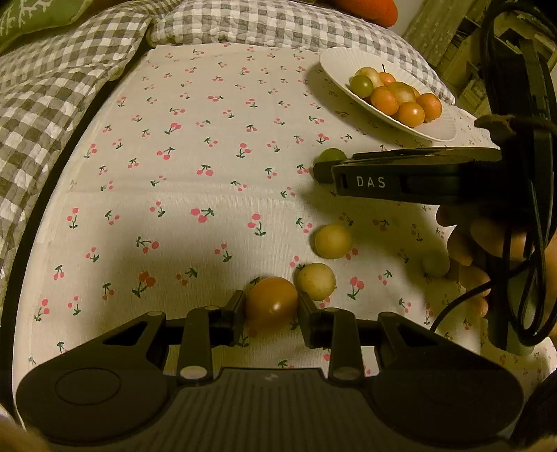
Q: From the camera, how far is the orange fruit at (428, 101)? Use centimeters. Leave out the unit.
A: 25.5
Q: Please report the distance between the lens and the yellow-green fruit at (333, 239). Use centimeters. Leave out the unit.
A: 17.8
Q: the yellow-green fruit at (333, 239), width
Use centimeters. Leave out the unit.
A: 2.7
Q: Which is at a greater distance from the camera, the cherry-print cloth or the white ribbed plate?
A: white ribbed plate
